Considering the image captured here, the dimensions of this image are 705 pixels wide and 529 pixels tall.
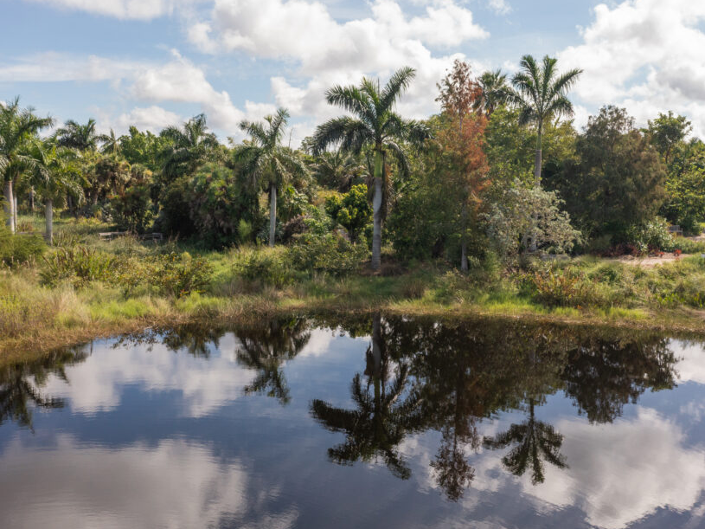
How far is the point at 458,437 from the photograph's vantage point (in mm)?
9066

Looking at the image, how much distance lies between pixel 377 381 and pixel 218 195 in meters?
24.2

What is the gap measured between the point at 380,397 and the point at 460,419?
2060mm

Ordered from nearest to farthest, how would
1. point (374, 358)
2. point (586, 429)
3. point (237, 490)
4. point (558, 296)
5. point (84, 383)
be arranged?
point (237, 490)
point (586, 429)
point (84, 383)
point (374, 358)
point (558, 296)

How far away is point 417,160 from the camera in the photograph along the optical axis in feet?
82.2

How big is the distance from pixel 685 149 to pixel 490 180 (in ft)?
98.8

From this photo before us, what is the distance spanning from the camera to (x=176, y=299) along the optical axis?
60.0 ft

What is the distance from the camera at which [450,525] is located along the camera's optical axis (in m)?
6.77

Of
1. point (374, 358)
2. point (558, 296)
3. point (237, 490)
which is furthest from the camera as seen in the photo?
point (558, 296)

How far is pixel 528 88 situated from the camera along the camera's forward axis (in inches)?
1019

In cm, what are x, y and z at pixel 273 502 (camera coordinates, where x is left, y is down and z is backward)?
(115, 351, -724)

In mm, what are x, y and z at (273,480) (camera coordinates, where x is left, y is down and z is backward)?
(1239, 3414, -7763)

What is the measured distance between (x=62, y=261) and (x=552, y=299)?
18.8m

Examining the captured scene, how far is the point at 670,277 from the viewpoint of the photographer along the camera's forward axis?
18708 mm

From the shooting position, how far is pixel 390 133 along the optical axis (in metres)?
22.5

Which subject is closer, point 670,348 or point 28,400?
point 28,400

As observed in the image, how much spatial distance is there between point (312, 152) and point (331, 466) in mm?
17393

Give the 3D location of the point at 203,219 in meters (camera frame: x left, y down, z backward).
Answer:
(10.22, -3.11, -33.70)

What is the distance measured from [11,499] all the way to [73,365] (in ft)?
19.3

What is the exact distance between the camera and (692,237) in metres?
34.0

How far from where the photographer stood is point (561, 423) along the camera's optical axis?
955 centimetres

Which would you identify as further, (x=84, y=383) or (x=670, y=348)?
(x=670, y=348)
